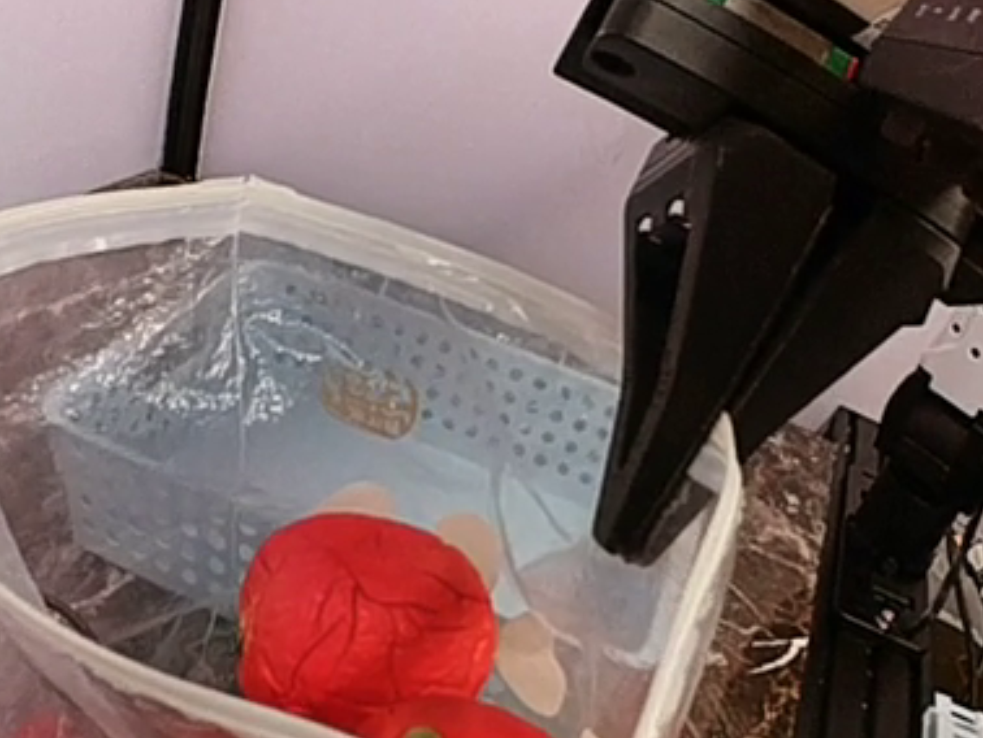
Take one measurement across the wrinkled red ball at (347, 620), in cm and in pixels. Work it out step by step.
Real size ≈ 6.5 cm
Endpoints: (240, 603), (494, 645)
Size in the image = √((494 − 240)² + (645 − 603)²) = 257 px
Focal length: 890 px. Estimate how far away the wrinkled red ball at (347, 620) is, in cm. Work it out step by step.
Distance from the camera = focal length × real size / size in the image = 890 × 6.5 / 257 = 22.5 cm
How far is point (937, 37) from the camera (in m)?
0.08
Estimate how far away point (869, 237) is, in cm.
13.5
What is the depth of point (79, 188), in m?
0.76
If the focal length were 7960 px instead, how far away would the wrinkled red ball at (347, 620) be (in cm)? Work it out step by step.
Distance from the camera = focal length × real size / size in the image = 7960 × 6.5 / 257 = 201.3 cm
